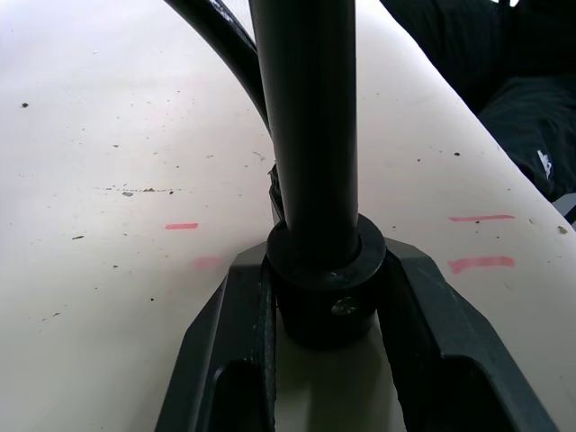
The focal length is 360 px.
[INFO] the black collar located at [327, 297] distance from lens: 0.07 m
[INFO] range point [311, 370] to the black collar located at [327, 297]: 0.03 m
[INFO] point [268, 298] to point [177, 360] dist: 0.02 m
